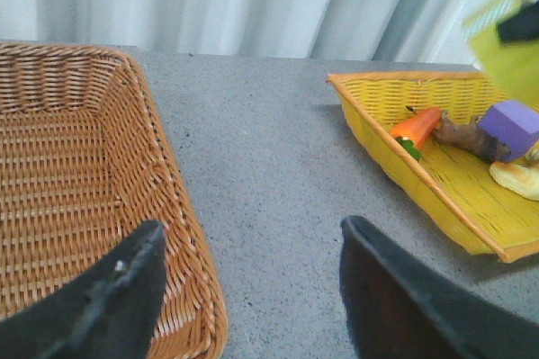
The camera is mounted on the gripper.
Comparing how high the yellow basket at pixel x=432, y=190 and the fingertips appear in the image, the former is higher.
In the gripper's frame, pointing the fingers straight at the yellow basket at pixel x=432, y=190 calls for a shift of 7 inches to the right and 5 inches down.
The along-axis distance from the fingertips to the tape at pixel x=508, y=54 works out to 8 inches.
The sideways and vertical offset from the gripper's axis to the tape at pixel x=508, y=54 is 7 inches to the right and 1 inch up.
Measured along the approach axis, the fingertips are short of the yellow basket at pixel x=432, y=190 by 11 inches.
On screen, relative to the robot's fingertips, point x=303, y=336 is lower.
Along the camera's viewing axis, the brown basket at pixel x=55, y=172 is 15 inches out.
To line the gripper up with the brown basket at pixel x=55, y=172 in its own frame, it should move 6 inches to the left and 3 inches down.
